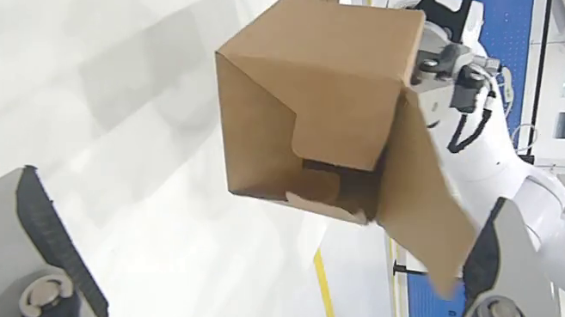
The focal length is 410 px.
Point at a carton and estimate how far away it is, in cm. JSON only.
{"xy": [324, 124], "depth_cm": 18.0}
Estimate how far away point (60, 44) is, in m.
0.212
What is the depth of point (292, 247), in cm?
55.3
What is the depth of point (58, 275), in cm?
8.0
